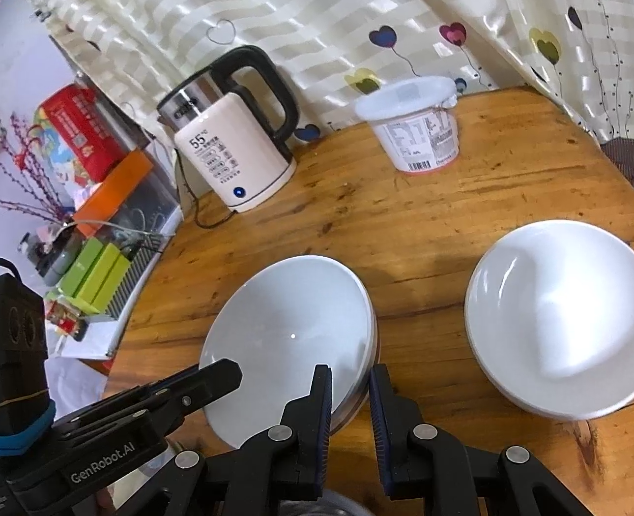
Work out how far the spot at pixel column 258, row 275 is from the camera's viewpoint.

The depth is 19.0 cm.

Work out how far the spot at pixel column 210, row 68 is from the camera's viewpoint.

The depth is 36.8 cm.

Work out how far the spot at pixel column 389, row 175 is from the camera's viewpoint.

The depth is 35.5 cm.

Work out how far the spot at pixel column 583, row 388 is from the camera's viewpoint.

The depth is 8.8 cm.

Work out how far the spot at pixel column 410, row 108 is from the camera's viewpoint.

The depth is 26.1 cm.

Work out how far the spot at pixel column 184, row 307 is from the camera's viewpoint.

The depth is 40.2 cm.

